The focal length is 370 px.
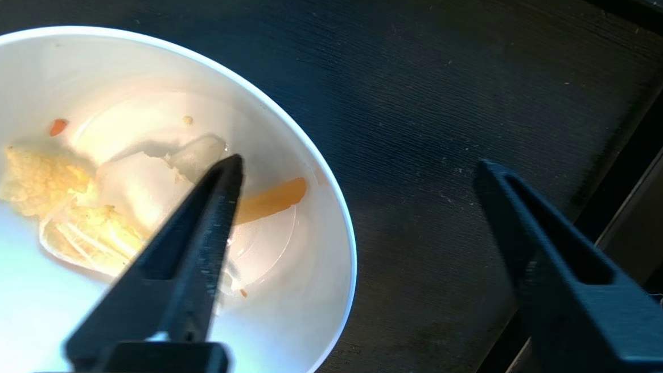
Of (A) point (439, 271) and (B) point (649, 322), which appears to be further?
(A) point (439, 271)

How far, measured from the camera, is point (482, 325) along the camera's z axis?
0.16m

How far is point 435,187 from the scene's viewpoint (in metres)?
0.14

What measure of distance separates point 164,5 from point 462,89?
3.98 inches

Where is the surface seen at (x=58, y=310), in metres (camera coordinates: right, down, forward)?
(-0.082, 0.037, 0.110)

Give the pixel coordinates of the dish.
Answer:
(287,296)

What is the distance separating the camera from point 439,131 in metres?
0.13

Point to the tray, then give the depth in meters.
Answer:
[451, 91], 0.125 meters

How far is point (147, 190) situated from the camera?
11.6cm

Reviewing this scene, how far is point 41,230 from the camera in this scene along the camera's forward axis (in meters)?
0.12

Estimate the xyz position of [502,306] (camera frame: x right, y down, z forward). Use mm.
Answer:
(75, 52, 159)

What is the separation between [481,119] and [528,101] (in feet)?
0.06

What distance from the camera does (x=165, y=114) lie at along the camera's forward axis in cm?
10.8

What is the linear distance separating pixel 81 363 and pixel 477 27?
134mm

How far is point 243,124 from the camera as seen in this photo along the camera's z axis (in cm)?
11.7

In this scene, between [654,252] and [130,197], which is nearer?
[130,197]

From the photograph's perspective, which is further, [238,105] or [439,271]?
[439,271]

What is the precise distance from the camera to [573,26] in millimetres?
118

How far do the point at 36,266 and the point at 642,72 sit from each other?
20.6cm
